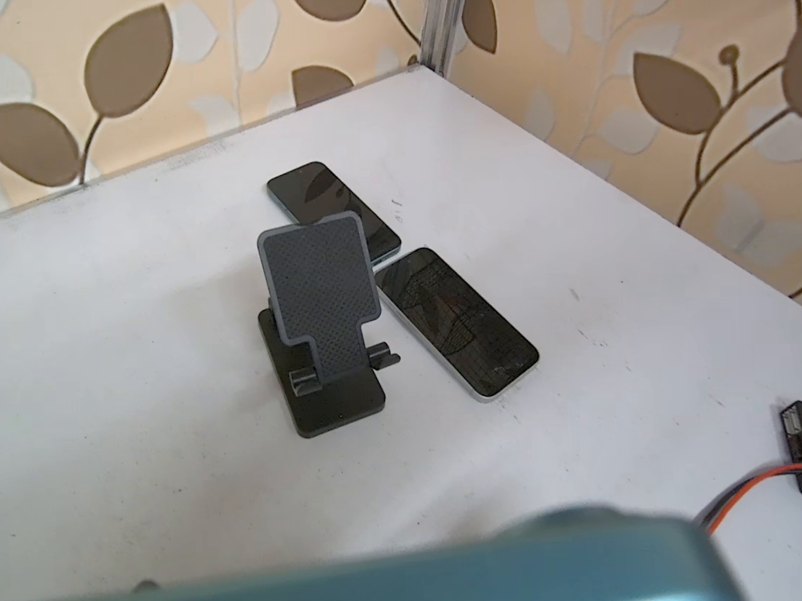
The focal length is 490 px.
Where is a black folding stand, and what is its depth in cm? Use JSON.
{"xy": [317, 269], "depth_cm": 30.4}
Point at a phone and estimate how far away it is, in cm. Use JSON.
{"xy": [443, 308], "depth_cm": 41.6}
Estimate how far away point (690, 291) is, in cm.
45.7
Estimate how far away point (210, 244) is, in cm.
45.6
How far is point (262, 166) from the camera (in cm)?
53.0
